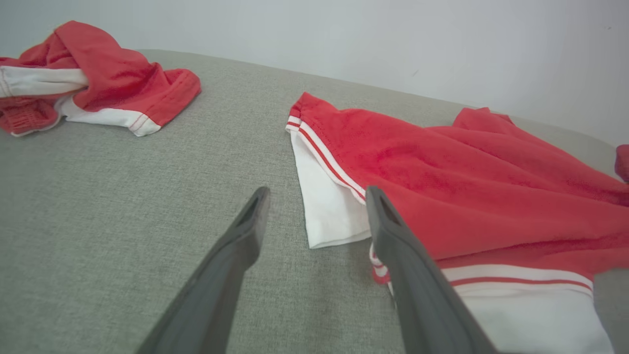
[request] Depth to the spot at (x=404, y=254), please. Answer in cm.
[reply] About 7.8 cm.
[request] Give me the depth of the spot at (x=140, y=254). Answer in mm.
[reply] About 151 mm.
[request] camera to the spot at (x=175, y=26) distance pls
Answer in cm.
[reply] About 52.7 cm.
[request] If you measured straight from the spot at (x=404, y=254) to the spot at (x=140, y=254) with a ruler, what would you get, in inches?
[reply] About 6.4 in.
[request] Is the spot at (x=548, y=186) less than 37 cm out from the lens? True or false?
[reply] True.
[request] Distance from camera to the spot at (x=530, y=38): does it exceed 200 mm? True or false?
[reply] True.
